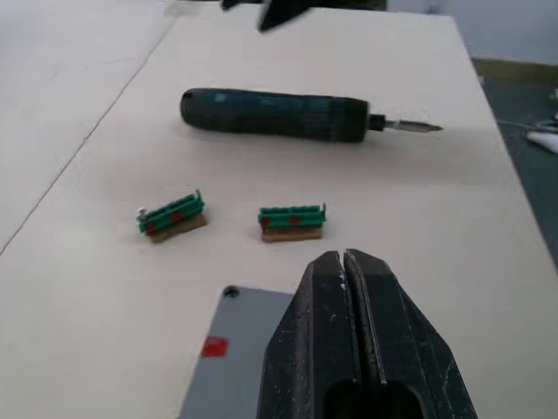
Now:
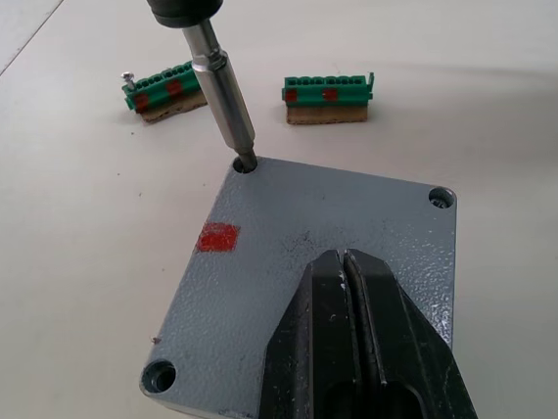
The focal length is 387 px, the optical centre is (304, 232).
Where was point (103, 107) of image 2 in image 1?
[119, 230]
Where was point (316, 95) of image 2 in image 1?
[284, 220]
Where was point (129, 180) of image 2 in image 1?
[143, 291]
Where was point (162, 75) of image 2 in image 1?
[167, 208]
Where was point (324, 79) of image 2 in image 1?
[289, 209]
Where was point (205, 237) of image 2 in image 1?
[206, 347]
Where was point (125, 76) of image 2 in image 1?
[140, 211]
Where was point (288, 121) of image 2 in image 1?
[263, 239]
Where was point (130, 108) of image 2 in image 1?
[141, 231]
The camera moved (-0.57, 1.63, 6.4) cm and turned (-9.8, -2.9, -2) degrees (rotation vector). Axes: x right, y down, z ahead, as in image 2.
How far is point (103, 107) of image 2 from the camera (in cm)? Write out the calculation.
Same point in image 1: (119, 230)
Lens distortion: small
Corrected for the turn = (119, 230) rotated by (9.8, 2.9, 2) degrees = (141, 158)
Disparity in y = 158 - 107 = 51 px
Pixels from centre = 158 - 232 = -74 px
Depth = (focal length * move down - pixels from centre * move ahead) / disparity = (387 * 1.63 - (-74) * 6.4) / 51 = (630.81 - (-473.6)) / 51 = 1104.41 / 51 = 21.7 cm
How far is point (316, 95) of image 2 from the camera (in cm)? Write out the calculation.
Same point in image 1: (284, 220)
Lens distortion: small
Corrected for the turn = (284, 220) rotated by (9.8, 2.9, 2) degrees = (305, 152)
Disparity in y = 152 - 95 = 57 px
Pixels from centre = 152 - 232 = -80 px
Depth = (focal length * move down - pixels from centre * move ahead) / disparity = (387 * 1.63 - (-80) * 6.4) / 57 = (630.81 - (-512)) / 57 = 1142.81 / 57 = 20.0 cm
